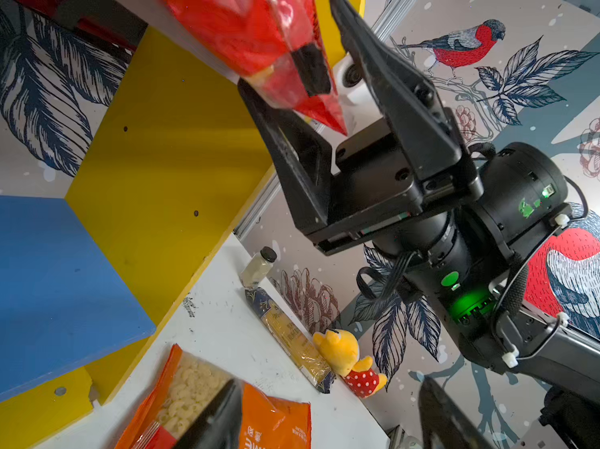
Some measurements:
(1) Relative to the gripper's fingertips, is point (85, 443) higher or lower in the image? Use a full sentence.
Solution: In the image, point (85, 443) appears lower than the gripper's fingertips.
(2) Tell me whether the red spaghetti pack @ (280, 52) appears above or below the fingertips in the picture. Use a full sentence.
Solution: In the picture, the red spaghetti pack @ (280, 52) is above the fingertips.
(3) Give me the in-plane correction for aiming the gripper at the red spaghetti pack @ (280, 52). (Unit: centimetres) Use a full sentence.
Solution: For a straight-on approach to the red spaghetti pack @ (280, 52), shift the end effector 1.8 cm to the left and 9.9 cm up.
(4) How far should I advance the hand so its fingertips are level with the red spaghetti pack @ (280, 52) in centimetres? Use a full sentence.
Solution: The approach-axis offset between the TCP and the red spaghetti pack @ (280, 52) is 5.5 cm.
